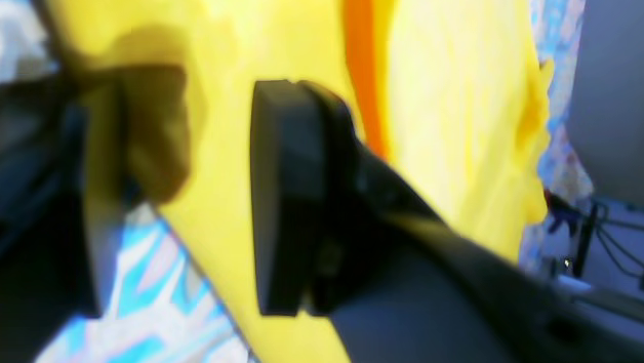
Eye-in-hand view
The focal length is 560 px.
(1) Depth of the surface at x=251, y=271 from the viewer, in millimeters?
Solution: 169 mm
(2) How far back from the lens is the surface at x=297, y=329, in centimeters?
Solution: 20.7 cm
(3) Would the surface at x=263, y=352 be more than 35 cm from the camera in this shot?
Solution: Nope
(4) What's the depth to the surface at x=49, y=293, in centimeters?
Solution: 8.5 cm
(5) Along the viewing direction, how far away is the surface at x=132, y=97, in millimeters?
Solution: 112 mm
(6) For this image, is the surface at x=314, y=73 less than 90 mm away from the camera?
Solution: Nope
